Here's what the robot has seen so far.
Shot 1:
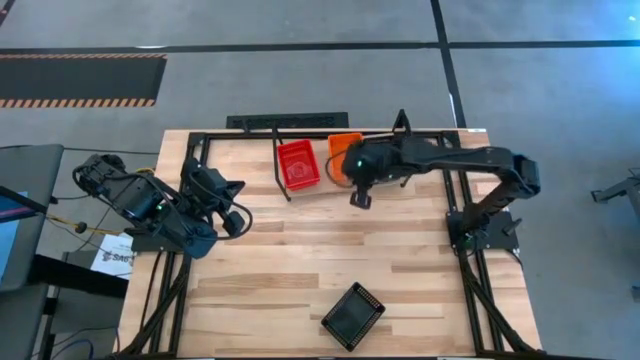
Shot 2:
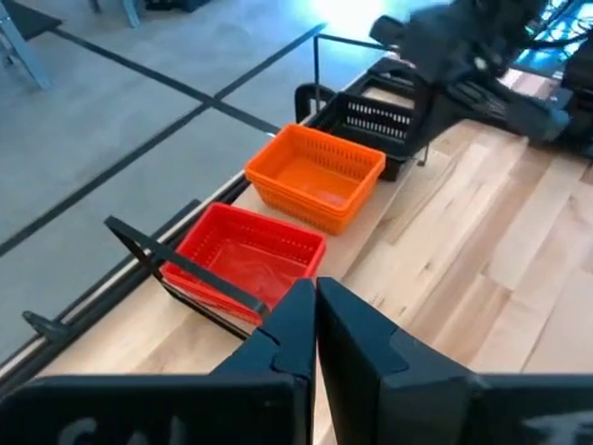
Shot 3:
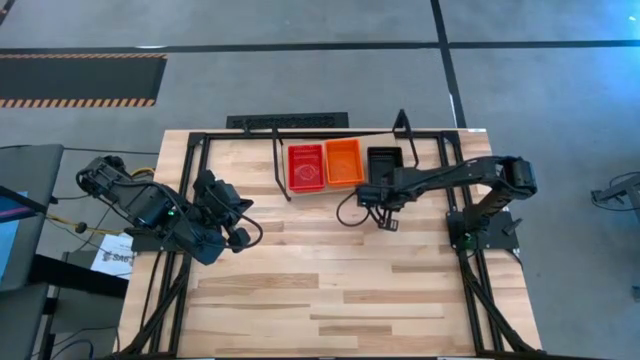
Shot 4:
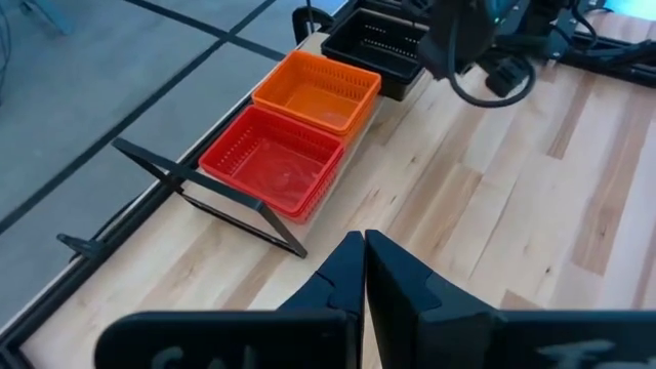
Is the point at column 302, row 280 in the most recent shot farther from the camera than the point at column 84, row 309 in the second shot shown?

no

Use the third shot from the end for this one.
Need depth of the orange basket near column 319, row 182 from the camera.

58.2 centimeters

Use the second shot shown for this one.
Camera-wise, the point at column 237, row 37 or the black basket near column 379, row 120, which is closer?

the black basket near column 379, row 120

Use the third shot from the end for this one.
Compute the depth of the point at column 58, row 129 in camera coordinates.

236.7 centimeters

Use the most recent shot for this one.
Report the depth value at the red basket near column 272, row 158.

48.9 centimeters

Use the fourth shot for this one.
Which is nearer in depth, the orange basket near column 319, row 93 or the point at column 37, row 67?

the orange basket near column 319, row 93

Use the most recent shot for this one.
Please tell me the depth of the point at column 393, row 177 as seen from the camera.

51.4 centimeters

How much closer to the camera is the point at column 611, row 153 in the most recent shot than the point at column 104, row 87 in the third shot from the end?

214.5 centimeters

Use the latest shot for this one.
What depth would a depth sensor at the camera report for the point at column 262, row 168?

48.0 centimeters

